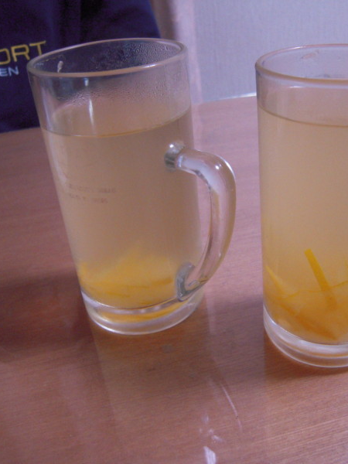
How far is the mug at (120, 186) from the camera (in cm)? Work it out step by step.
Edges: (105, 40), (175, 325)
Real size ≈ 16.3 cm
Size in the image = sqrt((175 - 105)^2 + (325 - 40)^2) = 293 px
Focal length ≈ 500 px
Distance = focal length * real size / size in the image = 500 * 16.3 / 293 = 27.8 cm
